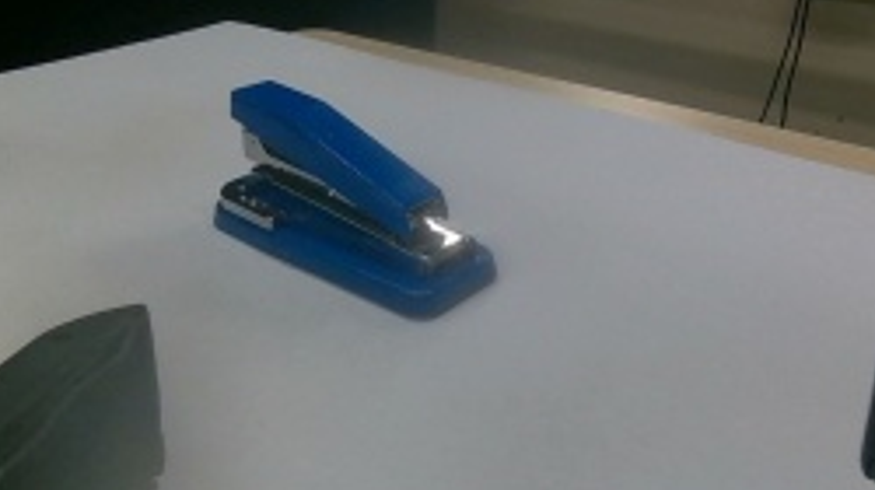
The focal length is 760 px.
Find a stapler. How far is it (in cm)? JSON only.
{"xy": [334, 208], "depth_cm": 31.2}
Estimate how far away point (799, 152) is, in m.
0.473
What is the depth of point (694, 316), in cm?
28.4
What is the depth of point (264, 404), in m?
0.243
